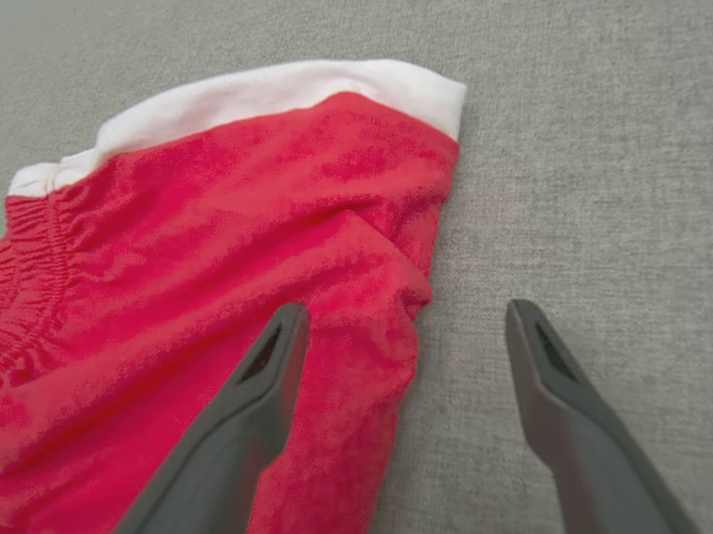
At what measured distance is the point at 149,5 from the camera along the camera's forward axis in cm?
31.4

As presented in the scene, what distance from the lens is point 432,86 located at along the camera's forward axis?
0.146 m

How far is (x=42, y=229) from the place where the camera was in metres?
0.158

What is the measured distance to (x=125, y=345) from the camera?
0.449 feet

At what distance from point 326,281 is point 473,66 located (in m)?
0.097

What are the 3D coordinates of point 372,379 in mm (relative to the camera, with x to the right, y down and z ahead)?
(4, 27, 117)

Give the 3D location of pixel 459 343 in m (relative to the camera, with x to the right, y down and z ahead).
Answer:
(0.028, 0.020, 0.129)

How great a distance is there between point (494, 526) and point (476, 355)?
0.133 ft

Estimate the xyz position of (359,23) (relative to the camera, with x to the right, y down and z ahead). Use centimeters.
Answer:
(0.1, -10.3, 20.6)

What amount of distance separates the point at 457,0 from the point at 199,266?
5.52 inches

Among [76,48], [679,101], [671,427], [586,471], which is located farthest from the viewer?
[76,48]

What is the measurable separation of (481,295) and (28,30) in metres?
0.452

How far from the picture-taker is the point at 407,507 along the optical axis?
0.395 ft

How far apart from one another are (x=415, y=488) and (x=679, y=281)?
8.2 centimetres

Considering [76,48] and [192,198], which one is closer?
[192,198]

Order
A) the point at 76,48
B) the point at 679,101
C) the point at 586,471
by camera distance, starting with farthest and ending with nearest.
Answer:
the point at 76,48
the point at 679,101
the point at 586,471

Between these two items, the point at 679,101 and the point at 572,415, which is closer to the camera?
the point at 572,415

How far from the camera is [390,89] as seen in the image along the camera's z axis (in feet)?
0.462

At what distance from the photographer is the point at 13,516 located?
0.136 metres

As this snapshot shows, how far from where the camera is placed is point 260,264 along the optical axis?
13.5cm

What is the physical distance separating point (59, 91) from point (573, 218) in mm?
311

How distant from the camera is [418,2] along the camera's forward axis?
7.70 inches

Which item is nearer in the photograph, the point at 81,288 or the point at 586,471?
the point at 586,471
